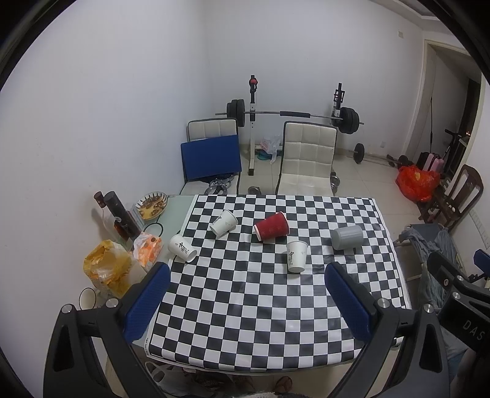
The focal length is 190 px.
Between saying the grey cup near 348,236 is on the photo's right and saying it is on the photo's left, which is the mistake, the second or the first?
The second.
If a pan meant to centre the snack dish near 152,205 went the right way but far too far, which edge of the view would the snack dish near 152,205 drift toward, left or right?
Right.
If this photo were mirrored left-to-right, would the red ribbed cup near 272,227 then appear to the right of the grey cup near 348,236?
Yes.
